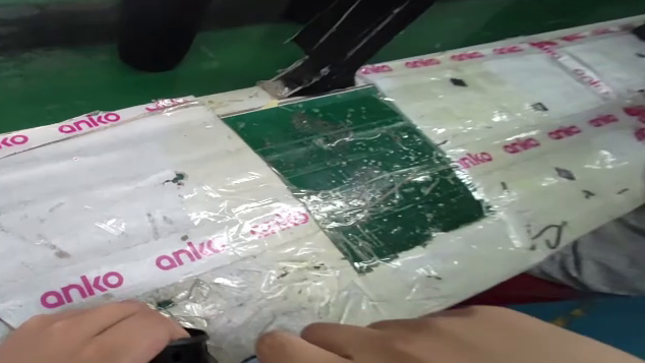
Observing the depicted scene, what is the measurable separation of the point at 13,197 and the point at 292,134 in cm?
30.4

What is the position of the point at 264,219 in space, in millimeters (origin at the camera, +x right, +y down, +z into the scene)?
(-42, 44, 314)

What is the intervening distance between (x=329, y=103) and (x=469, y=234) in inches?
9.06

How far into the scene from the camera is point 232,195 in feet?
1.008

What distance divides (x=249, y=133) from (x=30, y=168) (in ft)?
0.768

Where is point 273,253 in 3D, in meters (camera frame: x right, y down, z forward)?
(-0.032, 0.081, 0.300)

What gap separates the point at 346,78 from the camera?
461mm

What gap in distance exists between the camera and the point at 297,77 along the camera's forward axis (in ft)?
1.396

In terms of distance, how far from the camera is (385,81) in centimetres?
54.5

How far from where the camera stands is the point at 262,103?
40.8 cm

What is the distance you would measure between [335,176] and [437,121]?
0.631 feet

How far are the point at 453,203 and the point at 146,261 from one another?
34.6 cm

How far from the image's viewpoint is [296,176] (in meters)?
0.370

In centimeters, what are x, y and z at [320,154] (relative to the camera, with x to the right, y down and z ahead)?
(-0.1, -3.7, 40.6)

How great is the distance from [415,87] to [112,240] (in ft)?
1.573

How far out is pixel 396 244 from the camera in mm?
391

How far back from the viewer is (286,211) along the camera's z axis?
33.3 centimetres

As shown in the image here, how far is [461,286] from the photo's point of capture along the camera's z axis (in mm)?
395
